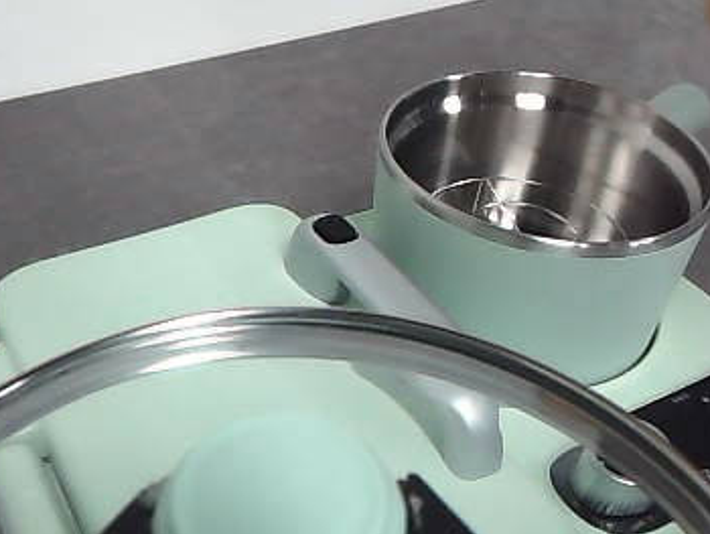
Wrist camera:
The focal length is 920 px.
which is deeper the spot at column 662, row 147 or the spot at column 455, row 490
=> the spot at column 662, row 147
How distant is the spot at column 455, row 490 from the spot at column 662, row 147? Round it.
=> about 9 inches
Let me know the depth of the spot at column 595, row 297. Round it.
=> about 16 inches
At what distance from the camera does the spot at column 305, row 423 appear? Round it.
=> about 4 inches
